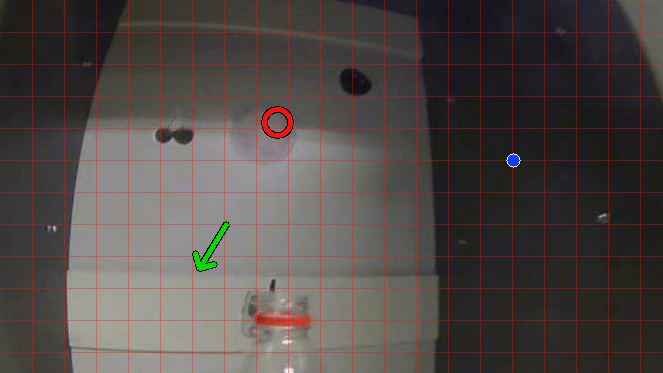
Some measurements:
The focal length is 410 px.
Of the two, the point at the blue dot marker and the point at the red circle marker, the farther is the point at the red circle marker.
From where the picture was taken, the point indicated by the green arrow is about 0.334 m away.
